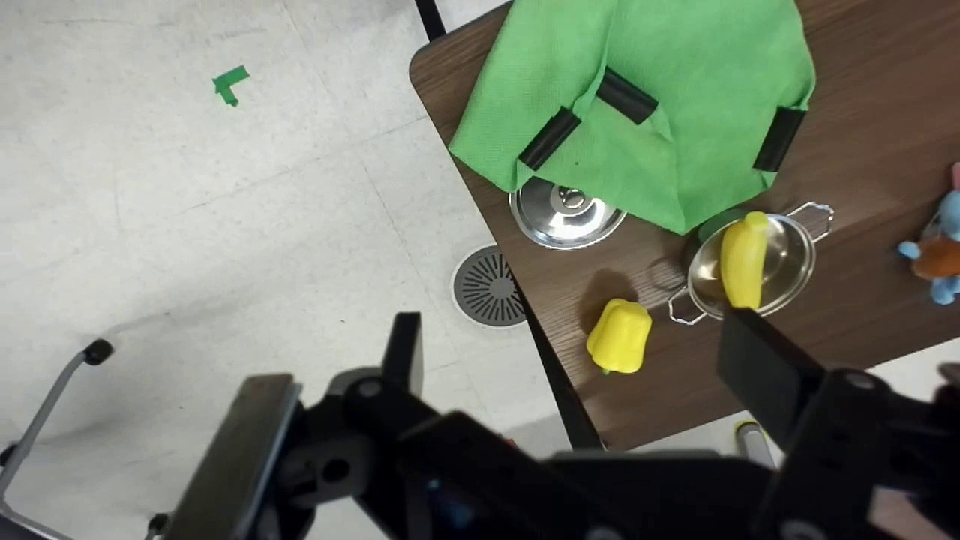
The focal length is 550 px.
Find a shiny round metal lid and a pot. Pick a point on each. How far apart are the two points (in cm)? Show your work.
Shiny round metal lid: at (555, 228), depth: about 45.8 cm
Pot: at (787, 258), depth: about 46.9 cm
Difference across the image: about 20.1 cm
Depth difference = 46.9 - 45.8 = 1.1 cm
Distance = sqrt(difference across the image^2 + depth difference^2) = sqrt(20.1^2 + 1.1^2) = 20.1 cm
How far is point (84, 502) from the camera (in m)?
1.61
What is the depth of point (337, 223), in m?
1.19
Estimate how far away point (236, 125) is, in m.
1.08
